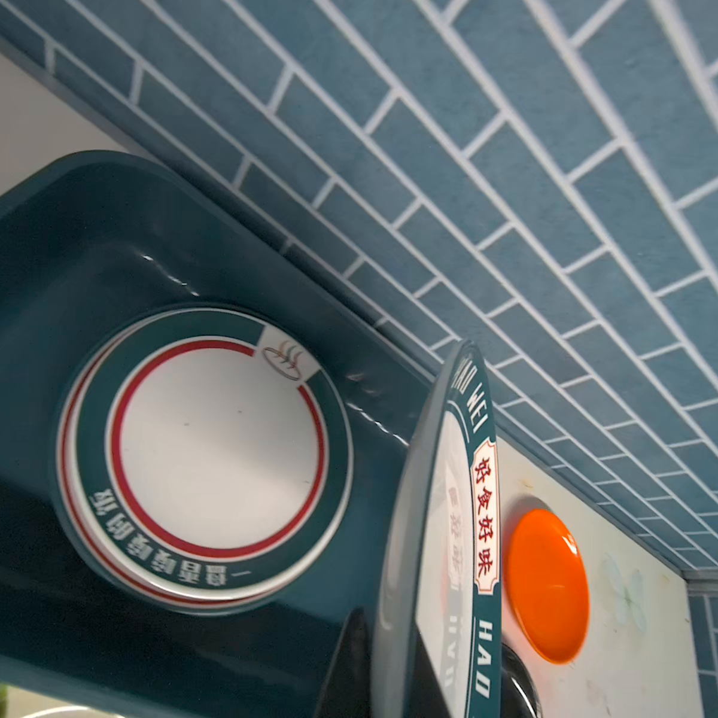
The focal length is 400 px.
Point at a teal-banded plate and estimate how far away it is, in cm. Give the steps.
Position in the image: (203, 462)
Opposite edges: (65, 404), (343, 512)
Size in pixels = sqrt((343 - 65)**2 + (512 - 404)**2) = 298 px
Actual size ~ 18.3 cm
Distance from the camera = focal length * actual size / size in pixels = 400 * 18.3 / 298 = 24.6 cm
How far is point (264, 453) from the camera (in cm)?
28.9
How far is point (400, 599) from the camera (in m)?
0.071
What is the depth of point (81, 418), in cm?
22.6
